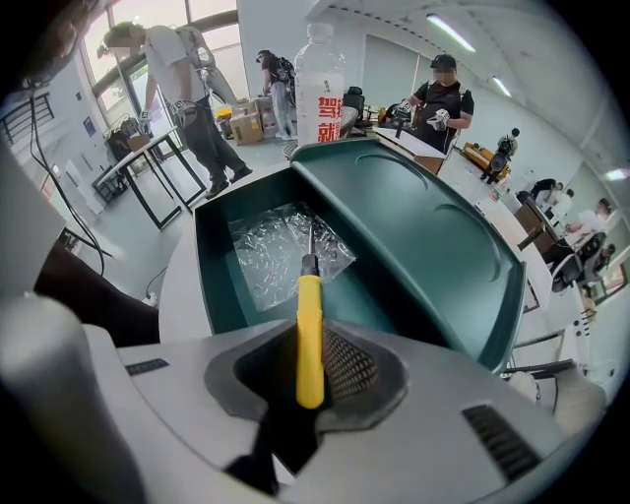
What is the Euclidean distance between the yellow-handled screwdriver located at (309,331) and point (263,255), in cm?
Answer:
The 3D distance between the yellow-handled screwdriver located at (309,331) and point (263,255) comes to 9.6 centimeters.
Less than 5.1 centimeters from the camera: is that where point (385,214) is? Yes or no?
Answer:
No
